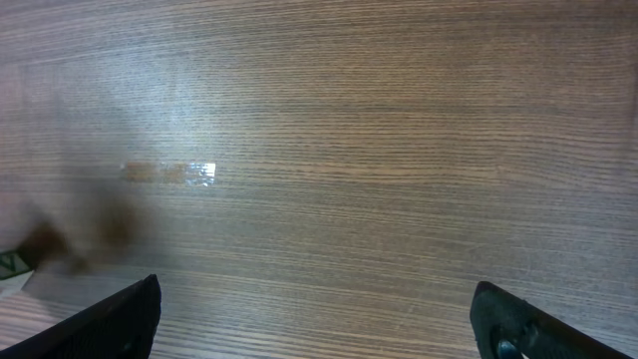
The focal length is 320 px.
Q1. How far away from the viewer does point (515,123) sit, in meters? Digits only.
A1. 0.22

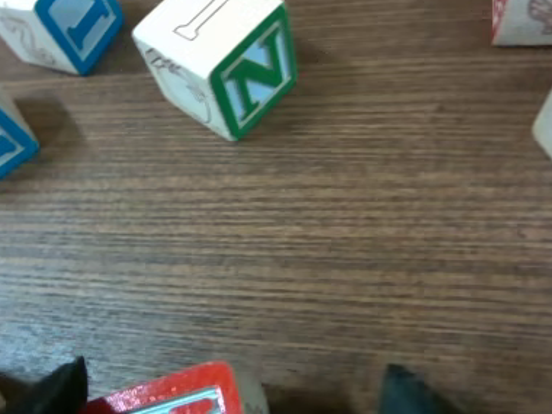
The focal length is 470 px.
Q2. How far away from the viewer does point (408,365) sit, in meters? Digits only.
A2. 0.11

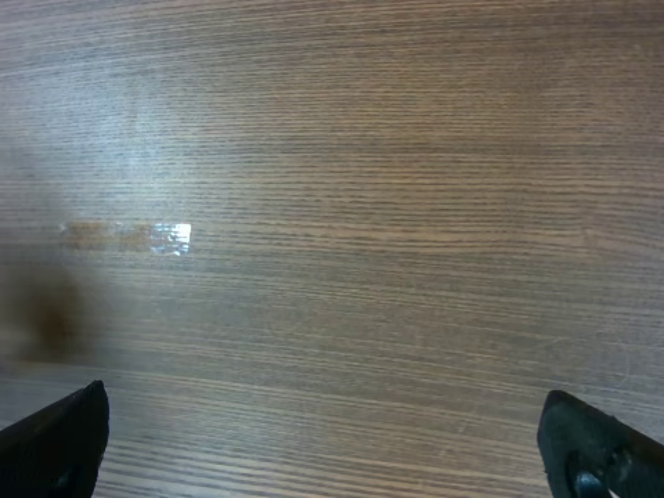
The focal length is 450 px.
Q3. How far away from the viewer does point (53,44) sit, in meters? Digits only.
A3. 0.27

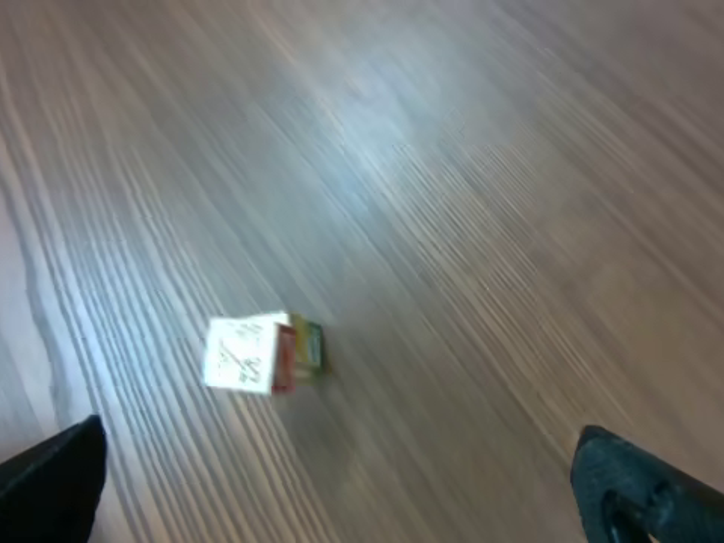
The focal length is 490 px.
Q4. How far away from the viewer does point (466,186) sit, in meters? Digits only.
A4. 0.30

